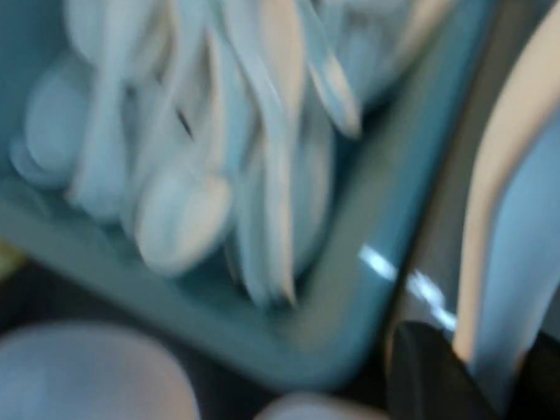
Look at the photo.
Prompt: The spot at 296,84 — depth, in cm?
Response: 27.7 cm

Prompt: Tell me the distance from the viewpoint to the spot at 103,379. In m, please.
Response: 0.307 m

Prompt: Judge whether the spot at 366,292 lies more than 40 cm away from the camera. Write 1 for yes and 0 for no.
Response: 0

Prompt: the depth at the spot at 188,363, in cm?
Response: 31.0 cm

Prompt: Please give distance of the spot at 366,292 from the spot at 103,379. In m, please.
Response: 0.165 m

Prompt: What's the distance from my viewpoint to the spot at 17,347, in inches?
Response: 10.9 in

